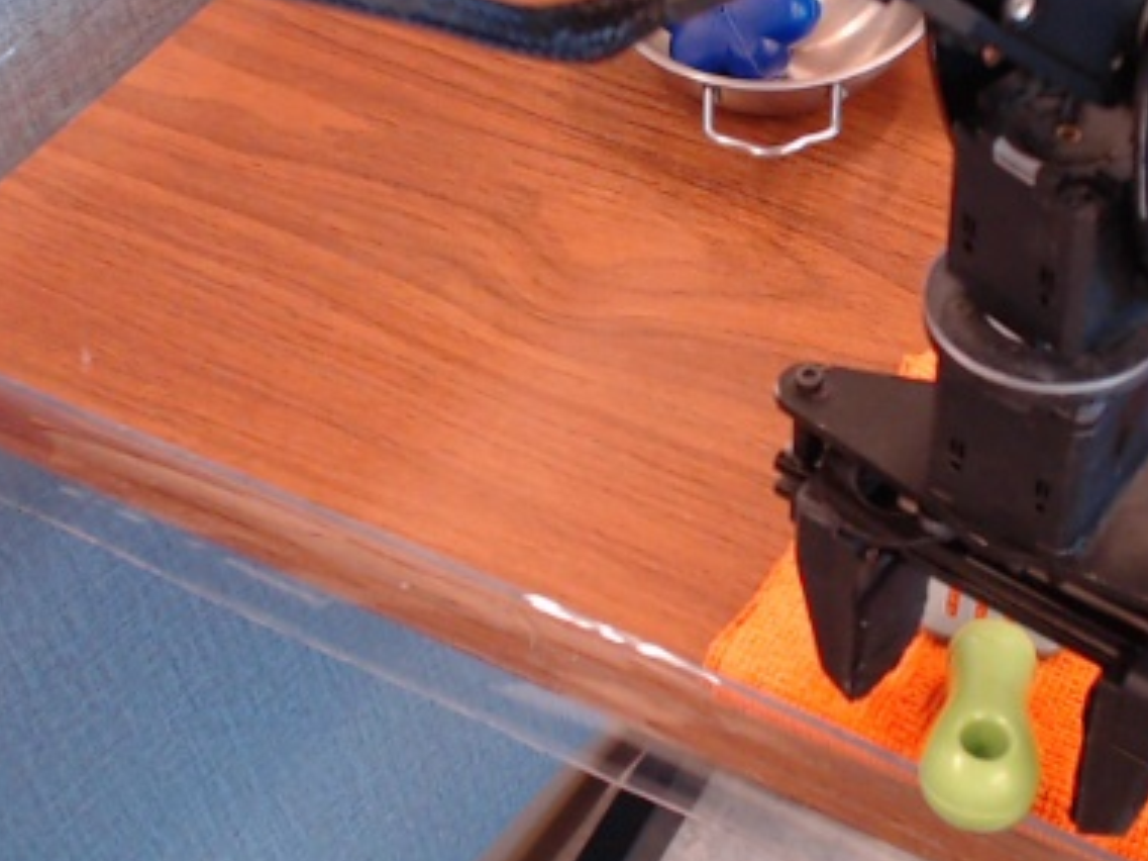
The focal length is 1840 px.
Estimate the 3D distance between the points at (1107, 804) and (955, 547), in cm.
5.3
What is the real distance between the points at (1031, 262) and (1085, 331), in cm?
1.3
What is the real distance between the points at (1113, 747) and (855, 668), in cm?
5.8
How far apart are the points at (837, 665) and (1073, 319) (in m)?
0.12
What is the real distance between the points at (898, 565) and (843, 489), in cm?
2.8
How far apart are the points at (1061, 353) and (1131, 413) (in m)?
0.03
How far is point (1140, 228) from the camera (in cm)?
25.3
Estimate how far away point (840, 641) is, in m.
0.35
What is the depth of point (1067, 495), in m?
0.29
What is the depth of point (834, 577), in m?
0.34
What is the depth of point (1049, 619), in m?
0.32
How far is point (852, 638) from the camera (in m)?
0.35
